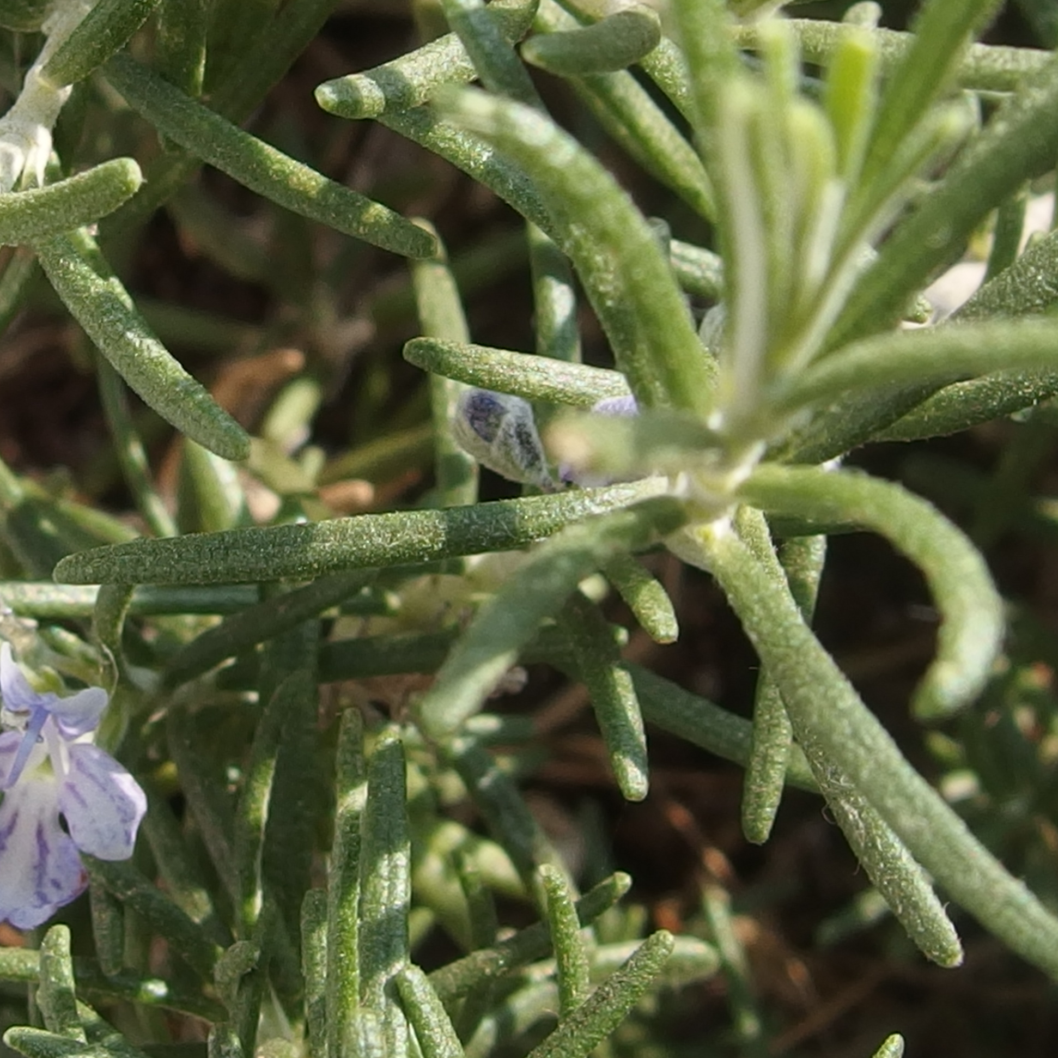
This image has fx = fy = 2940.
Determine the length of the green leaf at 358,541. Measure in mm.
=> approx. 26 mm
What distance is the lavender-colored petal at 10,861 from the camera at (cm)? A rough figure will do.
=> approx. 13 cm
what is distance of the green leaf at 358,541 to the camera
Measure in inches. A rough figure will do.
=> approx. 5 in
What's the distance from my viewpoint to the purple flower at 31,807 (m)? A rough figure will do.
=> approx. 0.13 m
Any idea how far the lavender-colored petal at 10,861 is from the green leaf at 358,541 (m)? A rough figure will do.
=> approx. 0.02 m
